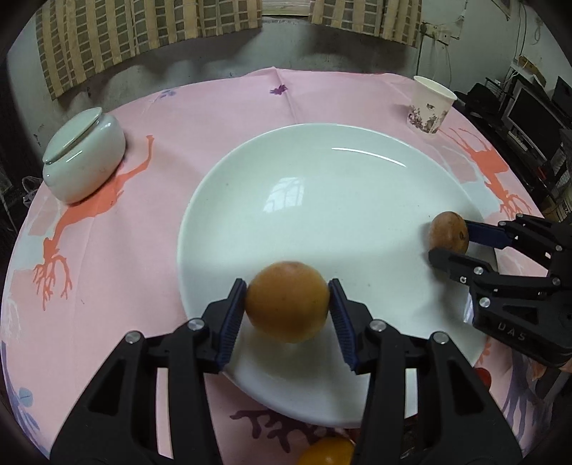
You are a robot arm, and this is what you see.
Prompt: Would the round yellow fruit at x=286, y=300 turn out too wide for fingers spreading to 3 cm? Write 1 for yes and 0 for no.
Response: 1

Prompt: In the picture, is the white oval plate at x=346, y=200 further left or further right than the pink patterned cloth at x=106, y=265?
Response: right

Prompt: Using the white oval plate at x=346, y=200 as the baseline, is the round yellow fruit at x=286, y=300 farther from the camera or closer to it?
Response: closer

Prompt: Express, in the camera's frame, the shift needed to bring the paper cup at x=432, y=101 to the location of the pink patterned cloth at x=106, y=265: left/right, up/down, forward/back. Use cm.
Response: left: 36.5, then down: 21.0, then back: 7.2

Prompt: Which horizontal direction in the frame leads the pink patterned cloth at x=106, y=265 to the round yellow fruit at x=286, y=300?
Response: right

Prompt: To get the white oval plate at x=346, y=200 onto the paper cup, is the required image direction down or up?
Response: up

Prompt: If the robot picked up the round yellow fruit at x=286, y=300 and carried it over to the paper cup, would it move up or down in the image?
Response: up

